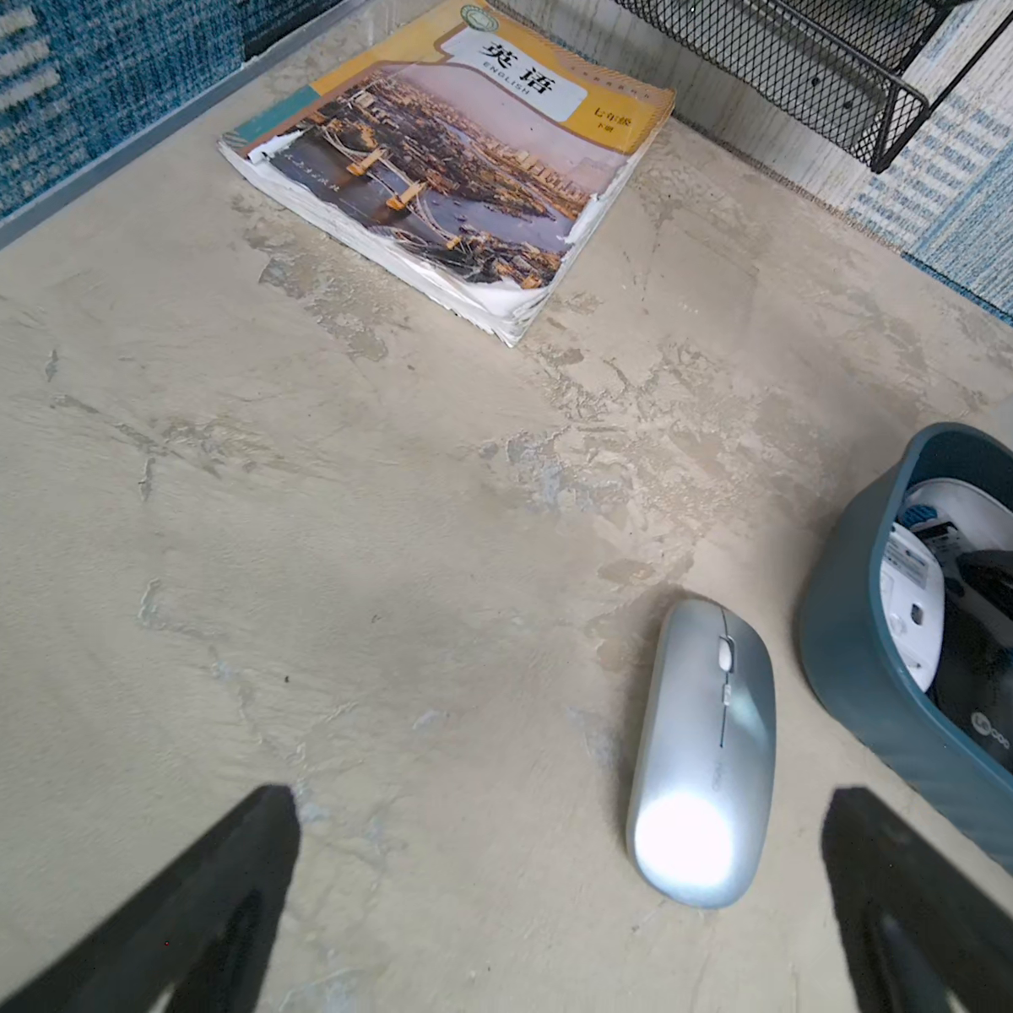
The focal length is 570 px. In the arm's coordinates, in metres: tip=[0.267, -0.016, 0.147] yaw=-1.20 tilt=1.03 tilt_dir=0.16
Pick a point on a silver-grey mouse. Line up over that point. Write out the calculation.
Silver-grey mouse: at (704, 775)
Spot straight below the gripper: (448, 828)
Offset right in the image ~ 0.089 m
Offset up in the image ~ 0.016 m
Image right, in the arm's axes = (cos(yaw), sin(yaw)) = (cos(-1.20), sin(-1.20)) = (0.362, -0.932)
Image up, in the arm's axes = (-sin(yaw), cos(yaw)) = (0.932, 0.362)
Move = offset right * image right + offset up * image up = 0.089 * (0.362, -0.932) + 0.016 * (0.932, 0.362) = (0.047, -0.077) m
New position = tip + move = (0.267, -0.016) + (0.047, -0.077) = (0.314, -0.093) m
Distance to move = sqrt(0.047**2 + (-0.077)**2) = 0.090 m
Already lined up (within 0.02 m)? 0.090 >= 0.02, so no
